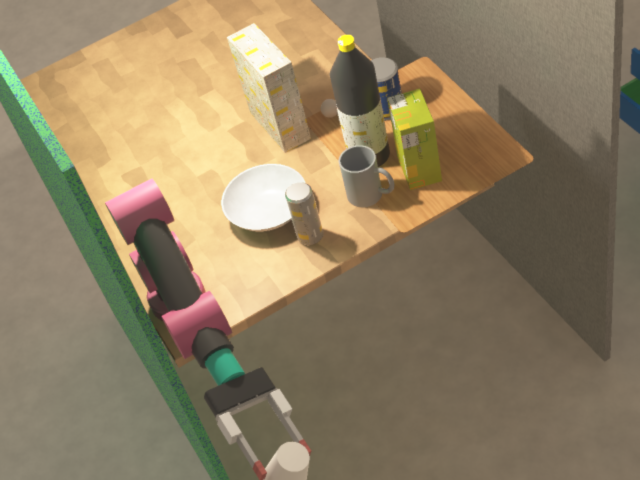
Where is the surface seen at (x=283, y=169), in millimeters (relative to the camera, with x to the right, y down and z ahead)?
(-75, -144, 2321)

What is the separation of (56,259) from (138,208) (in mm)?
1753

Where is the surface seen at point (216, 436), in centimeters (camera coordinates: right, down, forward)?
(-28.1, 53.3, 307.9)

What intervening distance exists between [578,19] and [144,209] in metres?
0.951

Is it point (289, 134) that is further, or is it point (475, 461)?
point (475, 461)

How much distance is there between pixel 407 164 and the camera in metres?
2.220

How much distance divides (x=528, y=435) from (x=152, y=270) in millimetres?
1361

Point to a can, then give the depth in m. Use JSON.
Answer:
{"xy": [304, 213], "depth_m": 2.156}

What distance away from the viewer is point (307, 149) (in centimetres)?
240.4

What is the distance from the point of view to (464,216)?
3.416m

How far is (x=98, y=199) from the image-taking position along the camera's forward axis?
241.8 cm

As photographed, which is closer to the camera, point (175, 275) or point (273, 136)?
point (175, 275)

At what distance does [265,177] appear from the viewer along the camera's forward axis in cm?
233.8

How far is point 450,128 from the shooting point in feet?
7.769

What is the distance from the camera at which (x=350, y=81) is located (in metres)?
2.154

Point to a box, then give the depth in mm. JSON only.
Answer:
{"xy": [415, 139], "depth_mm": 2174}

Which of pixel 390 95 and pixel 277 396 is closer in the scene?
pixel 277 396

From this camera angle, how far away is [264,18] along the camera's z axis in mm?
2709

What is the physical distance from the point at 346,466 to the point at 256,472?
119.9 cm
